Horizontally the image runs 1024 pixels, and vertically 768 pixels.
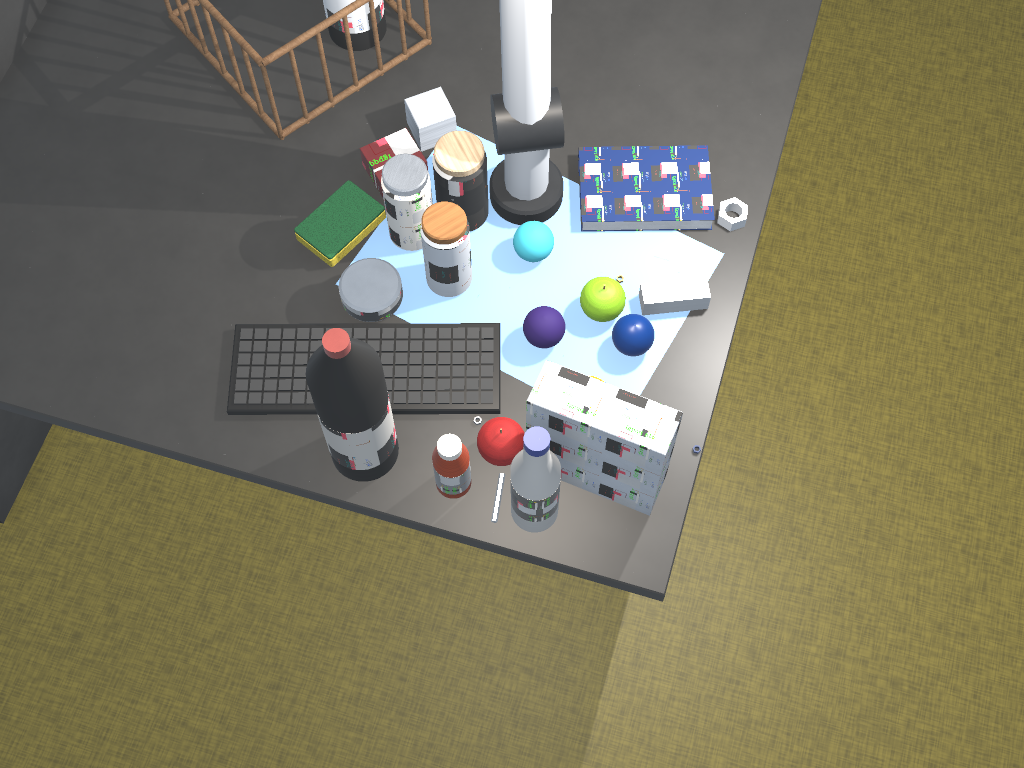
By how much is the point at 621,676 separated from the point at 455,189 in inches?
36.56

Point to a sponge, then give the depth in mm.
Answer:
(340, 223), 1862 mm

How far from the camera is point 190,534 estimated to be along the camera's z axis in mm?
2374

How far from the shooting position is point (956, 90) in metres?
2.786

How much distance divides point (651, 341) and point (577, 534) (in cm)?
27.6

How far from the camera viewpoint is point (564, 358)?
1801mm

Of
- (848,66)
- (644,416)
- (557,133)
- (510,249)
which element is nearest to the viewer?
(644,416)

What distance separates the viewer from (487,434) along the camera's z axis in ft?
5.561

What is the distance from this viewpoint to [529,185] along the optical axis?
183.5cm

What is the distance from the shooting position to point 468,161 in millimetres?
1756

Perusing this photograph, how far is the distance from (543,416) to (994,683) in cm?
113.3

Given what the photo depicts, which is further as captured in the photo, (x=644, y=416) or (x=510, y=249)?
(x=510, y=249)

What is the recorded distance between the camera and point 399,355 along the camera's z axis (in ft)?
5.855

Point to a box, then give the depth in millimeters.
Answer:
(604,435), 1545 millimeters

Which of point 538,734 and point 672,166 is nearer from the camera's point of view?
point 672,166

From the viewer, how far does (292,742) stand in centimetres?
221.8

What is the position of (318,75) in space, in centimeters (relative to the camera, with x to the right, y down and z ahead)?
(-28.9, -46.1, 200.7)

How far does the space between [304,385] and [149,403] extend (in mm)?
208

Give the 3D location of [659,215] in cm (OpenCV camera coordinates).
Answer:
(20.5, -23.4, 186.8)
